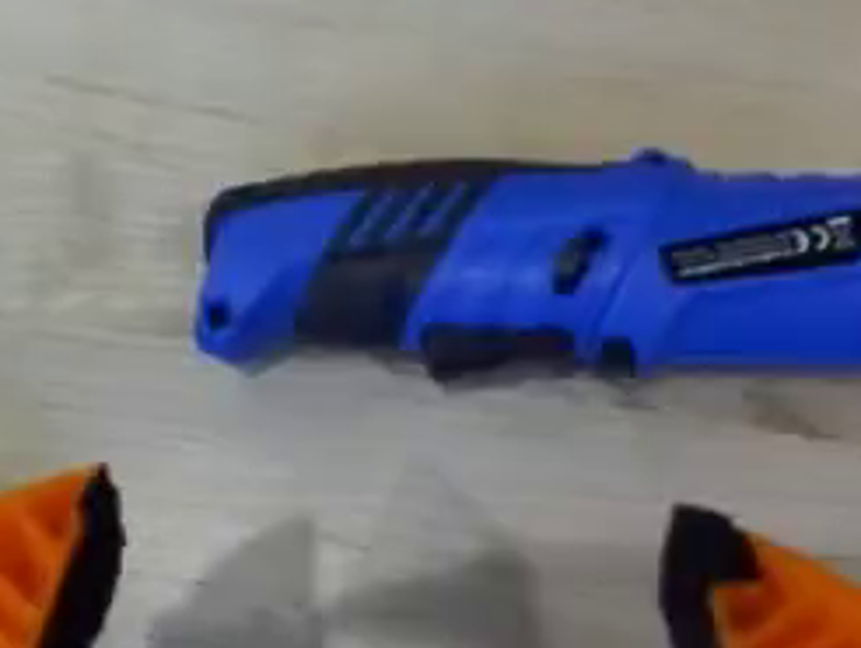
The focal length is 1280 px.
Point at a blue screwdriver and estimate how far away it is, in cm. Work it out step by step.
Location: (631, 267)
Endpoints: (677, 158), (682, 368)
Span in pixels = √((682 - 677)² + (368 - 158)²) = 210 px
Physical span ≈ 4.8 cm
Distance = focal length × physical span / span in pixels = 1280 × 4.8 / 210 = 29.3 cm
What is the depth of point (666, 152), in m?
0.334
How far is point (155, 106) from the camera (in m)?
0.342
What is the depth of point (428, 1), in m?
0.344
